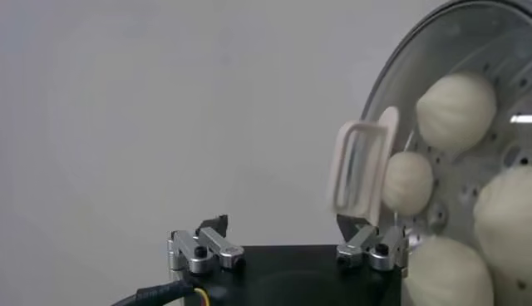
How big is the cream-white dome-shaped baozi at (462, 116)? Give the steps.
Real span ≈ 6.6 cm
Opposite edges: (432, 86), (482, 137)
Span in the image = √((482 − 432)² + (137 − 86)²) = 71 px
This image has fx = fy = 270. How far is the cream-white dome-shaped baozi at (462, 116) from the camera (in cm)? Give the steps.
Distance = focal length × real span ÷ span in the image = 270 × 6.6 ÷ 71 = 25.1 cm
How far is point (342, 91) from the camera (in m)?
0.565
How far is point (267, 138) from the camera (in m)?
0.579
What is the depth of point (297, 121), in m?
0.574
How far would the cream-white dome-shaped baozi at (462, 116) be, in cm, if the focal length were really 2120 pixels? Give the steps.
Distance = focal length × real span ÷ span in the image = 2120 × 6.6 ÷ 71 = 197.1 cm
